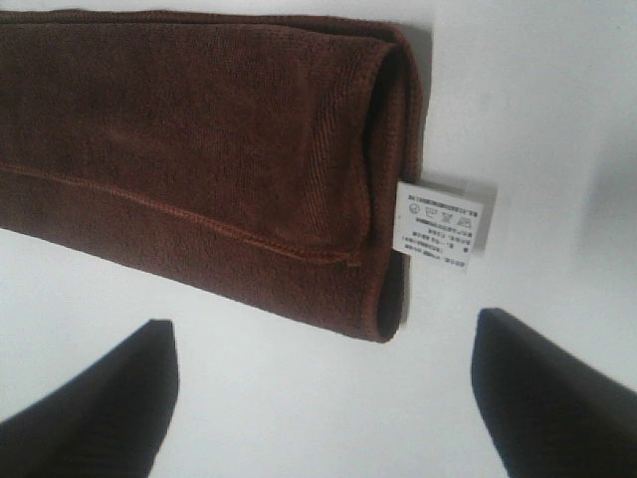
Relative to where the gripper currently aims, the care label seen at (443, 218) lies 43 millimeters right and 13 millimeters up.
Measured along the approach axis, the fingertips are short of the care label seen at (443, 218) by 57 millimeters.
